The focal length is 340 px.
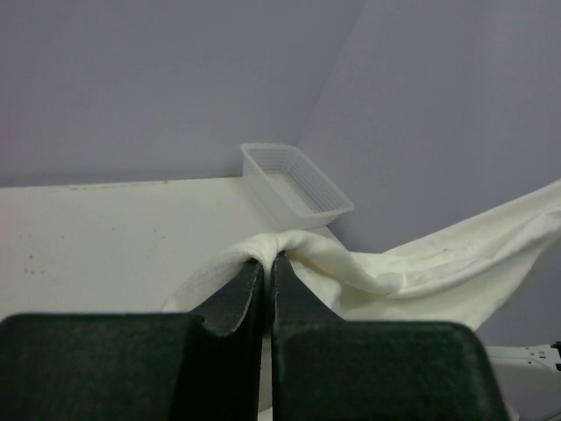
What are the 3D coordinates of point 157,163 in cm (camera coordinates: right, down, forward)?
(-35.1, -13.5, 92.8)

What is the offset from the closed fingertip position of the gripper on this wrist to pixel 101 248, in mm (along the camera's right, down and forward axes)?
(-376, 49, 556)

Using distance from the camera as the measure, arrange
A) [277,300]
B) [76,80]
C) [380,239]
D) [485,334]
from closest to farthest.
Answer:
[277,300] < [76,80] < [485,334] < [380,239]

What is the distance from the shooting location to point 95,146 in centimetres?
79.3

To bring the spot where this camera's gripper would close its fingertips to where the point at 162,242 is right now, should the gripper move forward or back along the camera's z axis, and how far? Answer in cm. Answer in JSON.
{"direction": "forward", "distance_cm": 63.8}

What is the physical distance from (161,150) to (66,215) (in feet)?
0.940

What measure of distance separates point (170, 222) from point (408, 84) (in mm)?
732

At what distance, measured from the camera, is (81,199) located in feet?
2.561

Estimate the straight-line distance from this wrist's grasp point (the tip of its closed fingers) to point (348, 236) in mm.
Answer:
1000

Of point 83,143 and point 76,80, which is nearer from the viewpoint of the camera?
point 76,80

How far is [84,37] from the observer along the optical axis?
0.639 meters

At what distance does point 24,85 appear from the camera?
2.077ft

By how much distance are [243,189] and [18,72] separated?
0.613m

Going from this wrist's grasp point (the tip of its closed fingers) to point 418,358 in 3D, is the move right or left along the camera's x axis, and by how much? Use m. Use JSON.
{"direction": "right", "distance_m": 0.021}

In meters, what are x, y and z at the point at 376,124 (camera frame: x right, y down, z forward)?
(0.269, -0.263, 1.016)

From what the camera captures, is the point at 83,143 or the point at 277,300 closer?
the point at 277,300

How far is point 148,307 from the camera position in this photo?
2.135 ft

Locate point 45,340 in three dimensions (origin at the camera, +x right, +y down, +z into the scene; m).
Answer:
(-0.024, 0.012, 0.033)

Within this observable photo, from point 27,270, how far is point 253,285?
0.682 metres

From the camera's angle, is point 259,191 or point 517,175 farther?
point 259,191

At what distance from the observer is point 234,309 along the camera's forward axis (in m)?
0.084

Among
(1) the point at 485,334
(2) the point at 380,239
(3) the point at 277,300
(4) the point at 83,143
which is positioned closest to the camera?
(3) the point at 277,300

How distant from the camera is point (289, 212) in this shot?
0.946 metres

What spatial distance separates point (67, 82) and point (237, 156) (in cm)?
51.8

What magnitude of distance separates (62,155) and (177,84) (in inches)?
12.03

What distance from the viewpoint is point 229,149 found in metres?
1.056

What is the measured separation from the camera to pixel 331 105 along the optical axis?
3.673 ft
